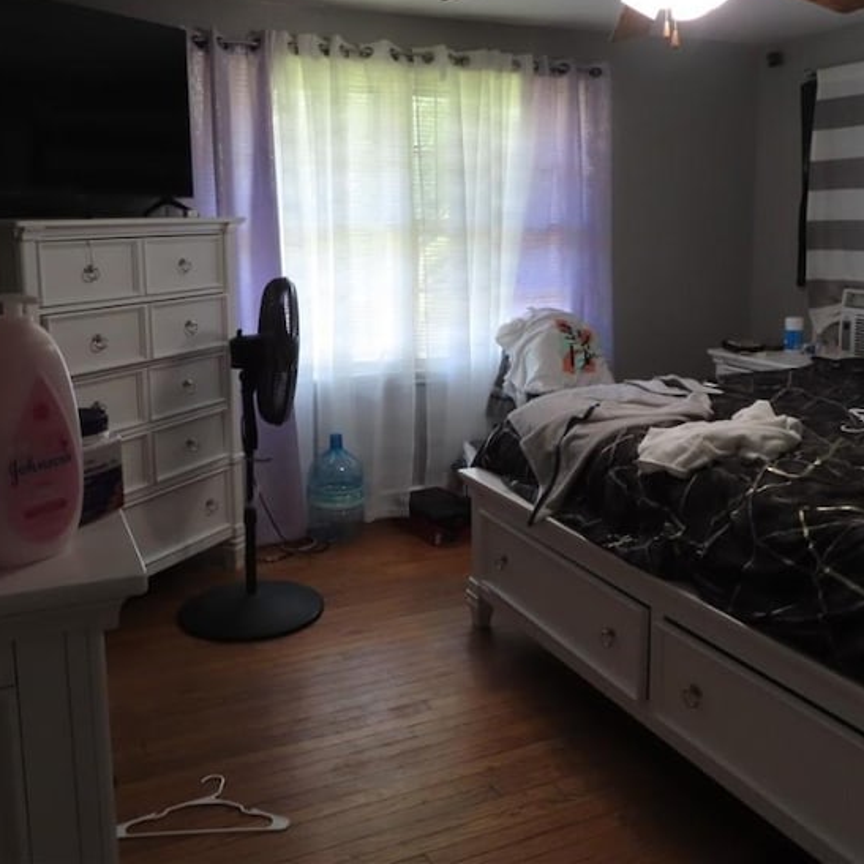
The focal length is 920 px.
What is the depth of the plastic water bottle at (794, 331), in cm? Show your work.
Opposite edges: (794, 316), (792, 351)
Physical span: about 16.5 cm
Span in pixels = sqrt((794 - 792)^2 + (351 - 316)^2) = 35 px
Depth = focal length * physical span / span in pixels = 920 * 16.5 / 35 = 433.7 cm
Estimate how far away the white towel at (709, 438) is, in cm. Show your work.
Opposite edges: (636, 464), (800, 421)
Physical span: about 40.4 cm
Span in pixels = sqrt((800 - 636)^2 + (464 - 421)^2) = 170 px
Depth = focal length * physical span / span in pixels = 920 * 40.4 / 170 = 218.6 cm
